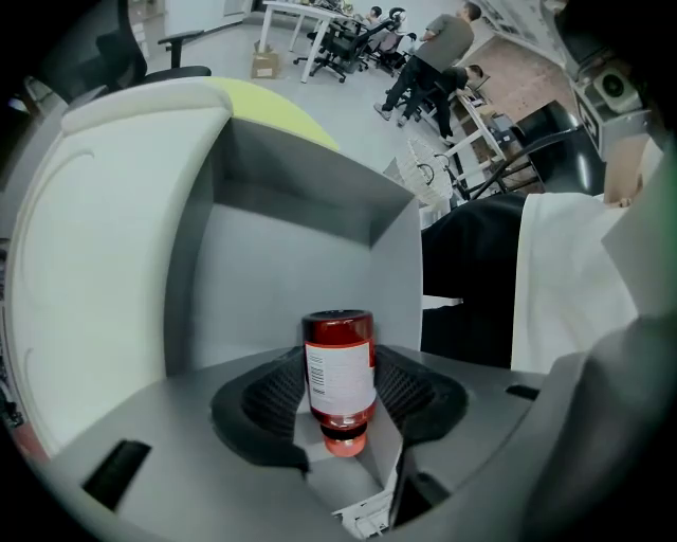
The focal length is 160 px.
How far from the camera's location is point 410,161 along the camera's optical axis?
730 millimetres

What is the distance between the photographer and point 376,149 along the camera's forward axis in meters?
1.098

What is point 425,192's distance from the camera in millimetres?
777

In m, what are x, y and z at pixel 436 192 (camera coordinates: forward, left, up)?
(0.754, -0.537, 0.433)

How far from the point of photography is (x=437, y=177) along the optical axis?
84.9 centimetres

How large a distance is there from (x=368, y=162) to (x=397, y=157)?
28.5 centimetres

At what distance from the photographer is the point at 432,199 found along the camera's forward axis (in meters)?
0.814

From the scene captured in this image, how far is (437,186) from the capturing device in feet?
2.811

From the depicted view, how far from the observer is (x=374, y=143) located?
1113 mm

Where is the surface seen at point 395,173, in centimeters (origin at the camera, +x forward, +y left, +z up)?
(83.9, -33.3, 58.0)

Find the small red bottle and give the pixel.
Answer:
[340,354]

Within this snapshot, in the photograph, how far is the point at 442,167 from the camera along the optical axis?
829 mm
